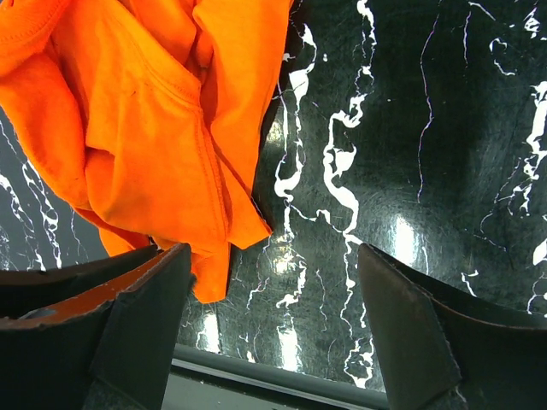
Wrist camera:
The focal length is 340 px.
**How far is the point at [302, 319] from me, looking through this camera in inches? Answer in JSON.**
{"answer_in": 11.5}

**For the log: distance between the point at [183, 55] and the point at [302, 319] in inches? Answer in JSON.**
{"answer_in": 8.9}

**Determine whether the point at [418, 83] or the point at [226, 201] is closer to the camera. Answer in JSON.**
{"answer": "point at [418, 83]"}

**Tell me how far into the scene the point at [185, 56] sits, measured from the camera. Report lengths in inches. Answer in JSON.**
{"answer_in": 8.9}

